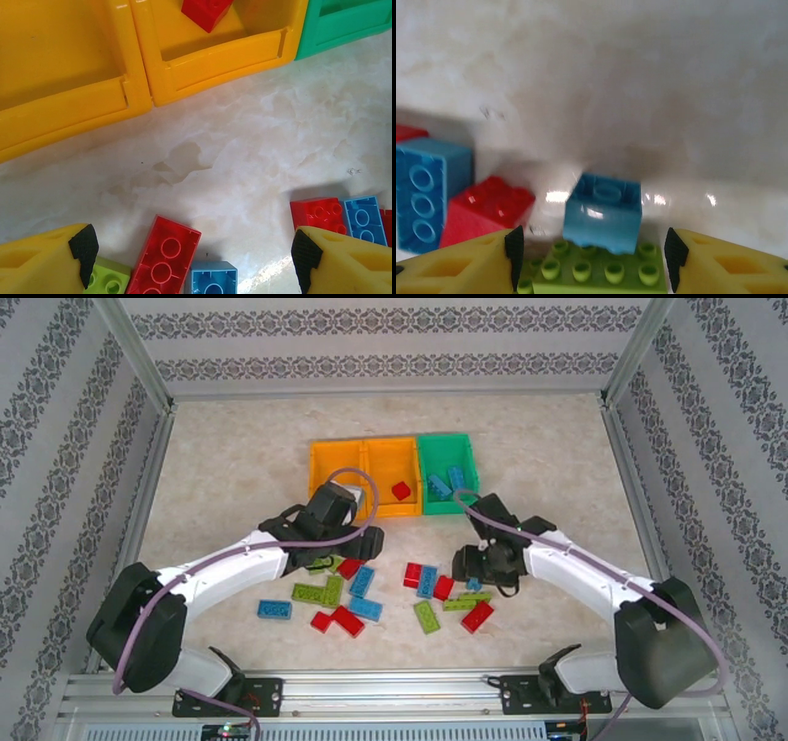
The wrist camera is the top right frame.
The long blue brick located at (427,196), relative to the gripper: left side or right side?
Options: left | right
left
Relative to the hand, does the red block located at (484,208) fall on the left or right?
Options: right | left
left
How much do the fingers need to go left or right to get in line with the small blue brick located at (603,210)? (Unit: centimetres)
right: 0.4 cm
